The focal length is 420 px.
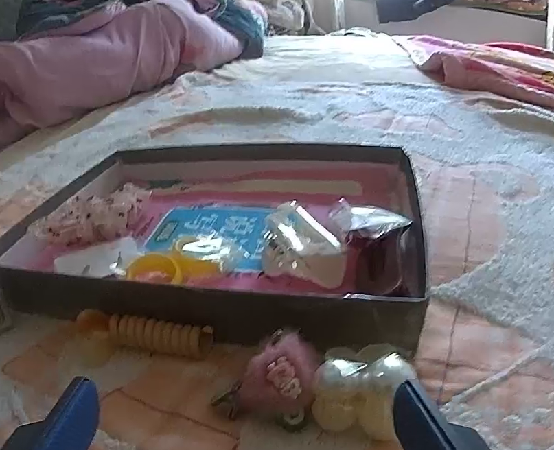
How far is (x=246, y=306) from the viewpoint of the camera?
20.6 cm

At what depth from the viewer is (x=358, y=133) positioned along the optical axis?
523 mm

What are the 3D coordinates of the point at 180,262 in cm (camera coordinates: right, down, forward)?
(-6.3, 2.4, 27.3)

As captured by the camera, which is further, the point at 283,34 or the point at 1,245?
the point at 283,34

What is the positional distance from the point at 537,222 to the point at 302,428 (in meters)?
0.28

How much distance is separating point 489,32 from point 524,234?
265.5cm

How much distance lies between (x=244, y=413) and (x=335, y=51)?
4.047 feet

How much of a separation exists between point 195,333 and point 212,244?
0.299ft

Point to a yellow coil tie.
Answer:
(151,334)

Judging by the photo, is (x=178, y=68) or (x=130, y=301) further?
(x=178, y=68)

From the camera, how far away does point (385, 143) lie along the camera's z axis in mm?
490

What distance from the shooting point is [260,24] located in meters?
1.29

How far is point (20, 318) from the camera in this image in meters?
0.25

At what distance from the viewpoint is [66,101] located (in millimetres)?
758

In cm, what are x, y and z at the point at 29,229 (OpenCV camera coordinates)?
(-20.5, -0.1, 30.9)

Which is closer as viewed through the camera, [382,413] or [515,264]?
[382,413]

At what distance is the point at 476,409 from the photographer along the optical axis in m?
0.17

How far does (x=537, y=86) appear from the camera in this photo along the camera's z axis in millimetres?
676
